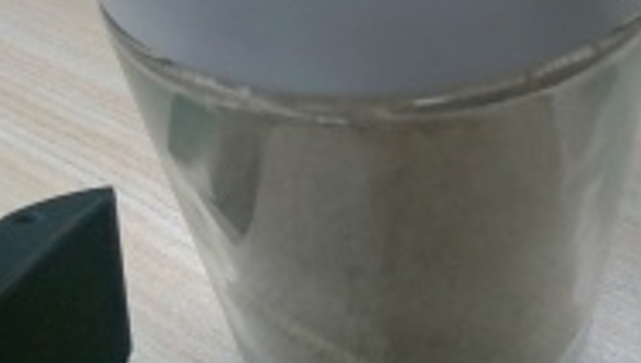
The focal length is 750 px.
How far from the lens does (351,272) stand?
0.083 metres

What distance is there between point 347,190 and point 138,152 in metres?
0.110

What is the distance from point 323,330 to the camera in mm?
94

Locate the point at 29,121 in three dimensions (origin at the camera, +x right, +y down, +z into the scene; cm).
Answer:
(-6.8, -1.4, 18.6)

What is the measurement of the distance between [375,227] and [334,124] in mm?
14

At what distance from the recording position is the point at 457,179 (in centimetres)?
7.3

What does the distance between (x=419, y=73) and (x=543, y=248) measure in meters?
0.033

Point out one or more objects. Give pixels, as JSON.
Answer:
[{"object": "white-capped glass jar", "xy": [389, 97]}]

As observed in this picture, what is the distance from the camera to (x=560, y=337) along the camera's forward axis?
102 mm

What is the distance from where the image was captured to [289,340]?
100mm

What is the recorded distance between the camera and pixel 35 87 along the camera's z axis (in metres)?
0.194

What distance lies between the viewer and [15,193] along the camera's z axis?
0.170 m

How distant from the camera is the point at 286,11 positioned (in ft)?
0.197

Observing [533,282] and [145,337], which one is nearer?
[533,282]

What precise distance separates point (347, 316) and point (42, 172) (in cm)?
10.7

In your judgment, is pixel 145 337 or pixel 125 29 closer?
pixel 125 29

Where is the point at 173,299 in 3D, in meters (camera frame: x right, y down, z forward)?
(-0.027, 0.022, 0.146)
